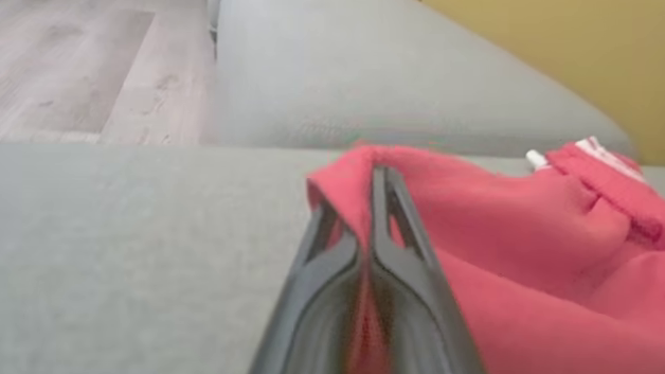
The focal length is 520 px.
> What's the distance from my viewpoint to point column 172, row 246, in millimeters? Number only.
285
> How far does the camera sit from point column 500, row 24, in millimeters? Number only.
1162
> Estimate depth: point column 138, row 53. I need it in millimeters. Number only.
1656
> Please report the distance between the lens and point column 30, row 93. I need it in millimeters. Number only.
1274
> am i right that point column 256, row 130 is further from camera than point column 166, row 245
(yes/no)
Yes.
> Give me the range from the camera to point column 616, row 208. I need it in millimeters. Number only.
347
